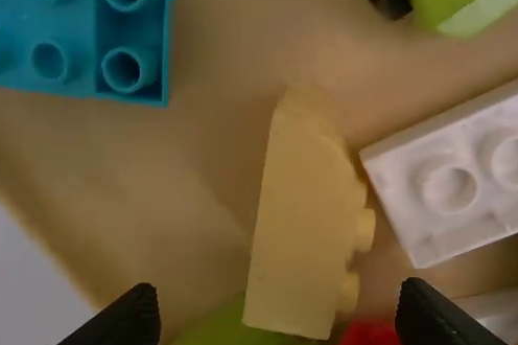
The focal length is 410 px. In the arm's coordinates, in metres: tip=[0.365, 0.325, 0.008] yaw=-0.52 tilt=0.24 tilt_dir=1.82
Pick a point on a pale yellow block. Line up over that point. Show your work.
Pale yellow block: at (300, 225)
Going straight down, the gripper lands at: (279, 303)
Error right in the image ~ 0.005 m
Error up in the image ~ 0.021 m
Image right, in the arm's axes = (cos(yaw), sin(yaw)) = (cos(-0.52), sin(-0.52)) = (0.868, -0.497)
Image up, in the arm's axes = (-sin(yaw), cos(yaw)) = (0.497, 0.868)
Move = error right * image right + error up * image up = 0.005 * (0.868, -0.497) + 0.021 * (0.497, 0.868) = (0.015, 0.016) m
Goal = tip + move = (0.365, 0.325) + (0.015, 0.016) = (0.380, 0.341) m
Distance to move = sqrt(0.015**2 + 0.016**2) = 0.022 m
Lined up to begin with (within 0.02 m)? 0.022 >= 0.02, so no
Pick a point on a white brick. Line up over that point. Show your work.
White brick: at (488, 152)
Going straight down, the gripper lands at: (279, 303)
Error right in the image ~ 0.046 m
Error up in the image ~ 0.034 m
Image right, in the arm's axes = (cos(yaw), sin(yaw)) = (cos(-0.52), sin(-0.52)) = (0.868, -0.497)
Image up, in the arm's axes = (-sin(yaw), cos(yaw)) = (0.497, 0.868)
Move = error right * image right + error up * image up = 0.046 * (0.868, -0.497) + 0.034 * (0.497, 0.868) = (0.057, 0.007) m
Goal = tip + move = (0.365, 0.325) + (0.057, 0.007) = (0.422, 0.332) m
Distance to move = sqrt(0.057**2 + 0.007**2) = 0.057 m
Lined up to begin with (within 0.02 m)? 0.057 >= 0.02, so no
